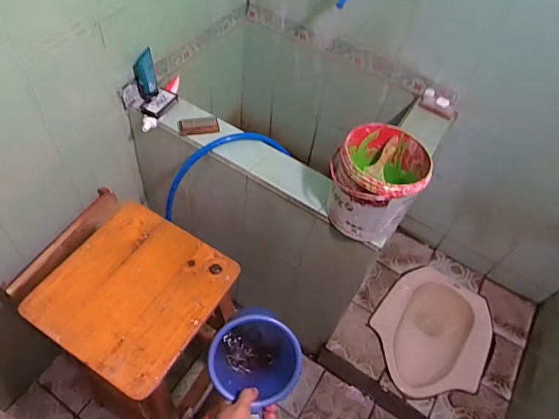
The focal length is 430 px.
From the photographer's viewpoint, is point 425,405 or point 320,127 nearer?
point 425,405

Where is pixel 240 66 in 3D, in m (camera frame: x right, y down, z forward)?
(-0.156, -0.561, 1.671)

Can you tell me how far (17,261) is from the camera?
1080mm

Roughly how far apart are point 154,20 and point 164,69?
148 mm

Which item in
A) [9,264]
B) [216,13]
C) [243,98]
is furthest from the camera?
[243,98]

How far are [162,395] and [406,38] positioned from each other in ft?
3.761

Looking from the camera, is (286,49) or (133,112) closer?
(133,112)

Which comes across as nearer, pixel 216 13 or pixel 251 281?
pixel 216 13

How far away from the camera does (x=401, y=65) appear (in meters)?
1.323

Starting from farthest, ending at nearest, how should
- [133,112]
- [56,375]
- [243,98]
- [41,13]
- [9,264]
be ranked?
[243,98] > [56,375] > [133,112] > [9,264] > [41,13]

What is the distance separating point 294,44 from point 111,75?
0.672 m

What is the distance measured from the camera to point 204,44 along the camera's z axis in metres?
1.339

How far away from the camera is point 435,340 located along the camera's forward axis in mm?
1771

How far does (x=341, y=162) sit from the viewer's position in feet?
2.905

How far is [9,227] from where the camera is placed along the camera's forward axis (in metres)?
1.015

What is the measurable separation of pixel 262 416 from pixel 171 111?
0.814 metres

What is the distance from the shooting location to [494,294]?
5.689 ft

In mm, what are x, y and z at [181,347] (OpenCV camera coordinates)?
(-176, 247, 759)

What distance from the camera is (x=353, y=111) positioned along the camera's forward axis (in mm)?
1533

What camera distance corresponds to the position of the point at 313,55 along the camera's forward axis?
1465mm

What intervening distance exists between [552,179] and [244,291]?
3.584 ft

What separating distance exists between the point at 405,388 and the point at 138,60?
4.411 ft

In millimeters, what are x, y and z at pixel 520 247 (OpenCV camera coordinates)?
(864, 136, 1566)
